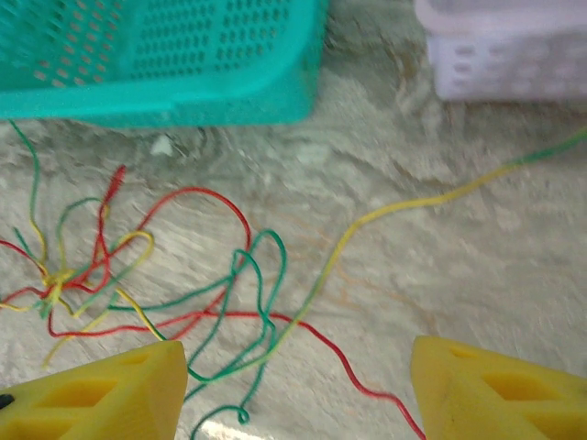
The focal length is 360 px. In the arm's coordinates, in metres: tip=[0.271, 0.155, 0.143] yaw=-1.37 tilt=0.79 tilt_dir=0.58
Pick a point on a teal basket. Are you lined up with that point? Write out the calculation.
Teal basket: pixel (108, 63)
Going straight down, the gripper lands at: (376, 335)
Offset right in the image ~ -0.214 m
Offset up in the image ~ 0.235 m
Image right, in the arm's axes = (cos(yaw), sin(yaw)) = (cos(-1.37), sin(-1.37)) = (0.199, -0.980)
Image up, in the arm's axes = (-sin(yaw), cos(yaw)) = (0.980, 0.199)
Move = offset right * image right + offset up * image up = -0.214 * (0.199, -0.980) + 0.235 * (0.980, 0.199) = (0.188, 0.256) m
New position = tip + move = (0.271, 0.155) + (0.188, 0.256) = (0.459, 0.411) m
Distance to move = sqrt(0.188**2 + 0.256**2) = 0.318 m
Lined up (within 0.02 m)? 0.318 >= 0.02, so no
